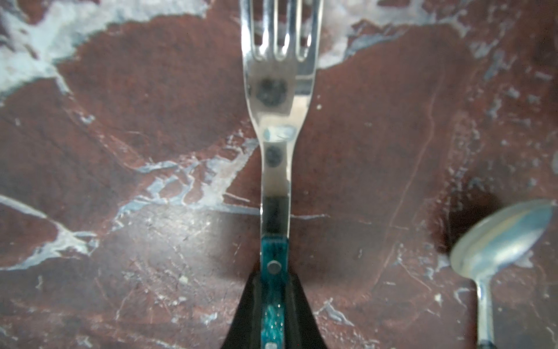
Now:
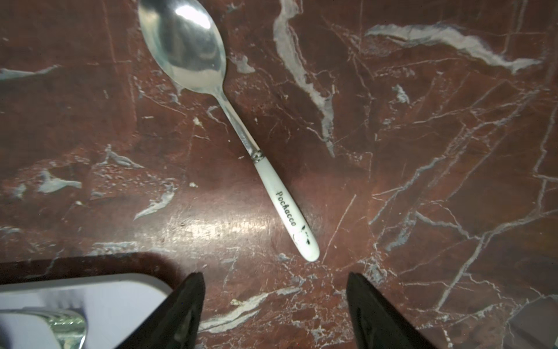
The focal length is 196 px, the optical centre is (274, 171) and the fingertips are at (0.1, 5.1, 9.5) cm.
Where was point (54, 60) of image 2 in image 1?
[325, 210]
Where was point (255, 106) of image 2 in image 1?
[508, 298]
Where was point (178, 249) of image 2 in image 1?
out of view
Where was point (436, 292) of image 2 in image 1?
out of view
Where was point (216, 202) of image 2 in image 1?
out of view
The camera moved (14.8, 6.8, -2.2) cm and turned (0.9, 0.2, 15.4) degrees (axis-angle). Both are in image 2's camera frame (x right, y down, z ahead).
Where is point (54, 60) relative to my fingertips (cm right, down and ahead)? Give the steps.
Match in image 1: (325, 210)
Lens distortion: small
Corrected for the turn = (325, 210) rotated by (-0.9, -0.2, -15.4) degrees = (333, 198)
Disparity in x = 333 - 54 = 279 px
Pixels from centre = 333 - 274 = 59 px
Depth = (focal length * move right - pixels from centre * move ahead) / disparity = (196 * 14.8 - 59 * (-2.2)) / 279 = (2900.8 - (-129.8)) / 279 = 3030.6 / 279 = 10.9 cm
Right of the camera ~ -12.3 cm
Down from the camera ~ -5.7 cm
Offset = (right, down, depth) - fingertips = (-12.3, -5.7, 10.9) - (0.1, 5.1, 9.5) = (-12.4, -10.8, 1.4) cm
Is that point where the fingertips would close? no
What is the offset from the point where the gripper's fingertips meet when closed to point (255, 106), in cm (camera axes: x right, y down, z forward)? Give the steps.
Match in image 1: (508, 298)
Lens distortion: small
Corrected for the turn = (508, 298) rotated by (-0.9, -0.2, -15.4) degrees = (534, 235)
Disparity in x = 534 - 255 = 279 px
Pixels from centre = 534 - 274 = 260 px
Depth = (focal length * move right - pixels from centre * move ahead) / disparity = (196 * 14.8 - 260 * (-2.2)) / 279 = (2900.8 - (-572)) / 279 = 3472.8 / 279 = 12.4 cm
Right of the camera ~ -1.2 cm
Down from the camera ~ -3.8 cm
Offset = (right, down, depth) - fingertips = (-1.2, -3.8, 12.4) - (0.1, 5.1, 9.5) = (-1.3, -8.9, 2.9) cm
Is that point where the fingertips would close? no
